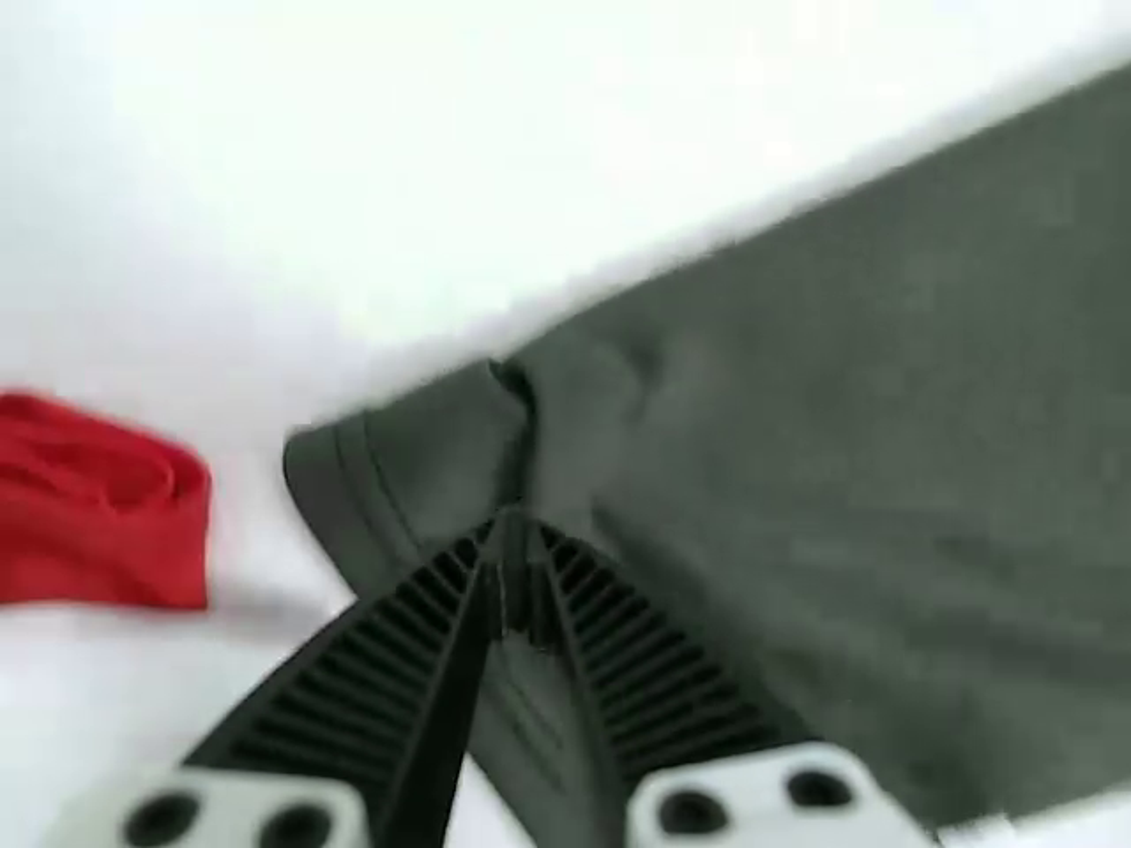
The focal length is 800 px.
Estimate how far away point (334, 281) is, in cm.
15.1
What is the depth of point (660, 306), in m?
0.15
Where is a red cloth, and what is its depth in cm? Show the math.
Location: (103, 502)
Opposite edges: (100, 602), (105, 420)
Size in pixels = √((105 - 100)² + (602 - 420)²) = 182 px
Real size ≈ 3.7 cm
Depth = focal length · real size / size in pixels = 800 · 3.7 / 182 = 16.3 cm
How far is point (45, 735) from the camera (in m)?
0.15
